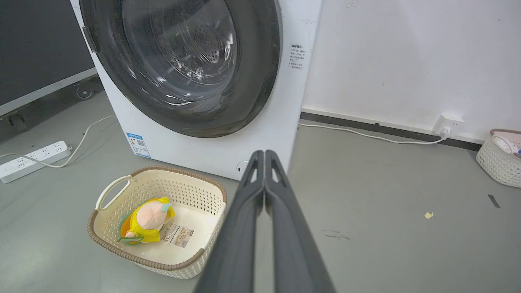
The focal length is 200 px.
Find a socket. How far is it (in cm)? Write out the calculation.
Location: (449, 121)
Opposite edges: (438, 119), (456, 132)
Span in pixels = √((456 - 438)² + (132 - 119)²) = 22 px
Real span ≈ 10.3 cm
Distance from the camera = focal length × real span / span in pixels = 200 × 10.3 / 22 = 93.6 cm
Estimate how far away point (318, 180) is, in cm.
78.2
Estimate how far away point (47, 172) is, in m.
0.745
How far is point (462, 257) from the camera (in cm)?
56.1
